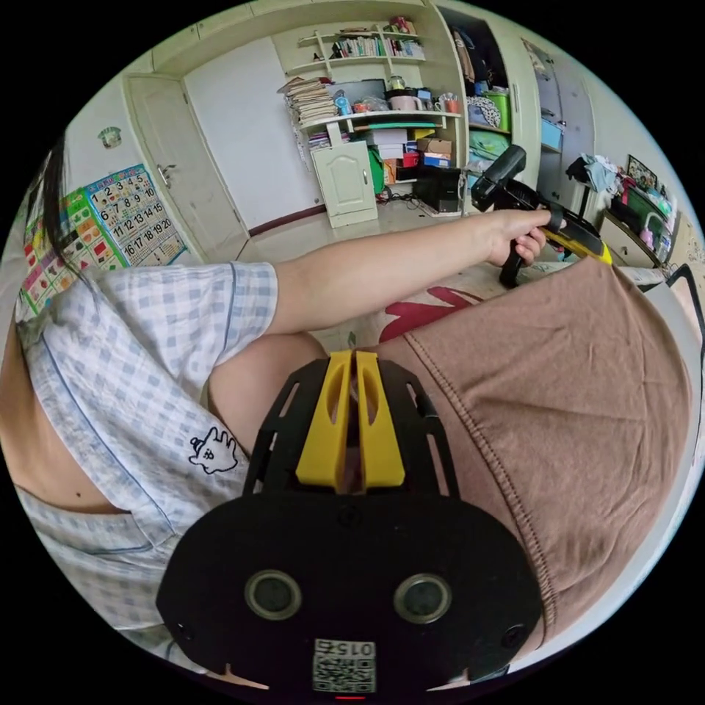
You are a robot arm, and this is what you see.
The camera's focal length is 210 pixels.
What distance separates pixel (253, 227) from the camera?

Approx. 2.033m

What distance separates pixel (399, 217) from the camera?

Approx. 1.618m

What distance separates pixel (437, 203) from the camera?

Approx. 1.467m

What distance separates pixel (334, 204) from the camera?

Approx. 1.510m

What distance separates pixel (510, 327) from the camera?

Approx. 0.176m

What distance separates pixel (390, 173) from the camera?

Approx. 1.487m

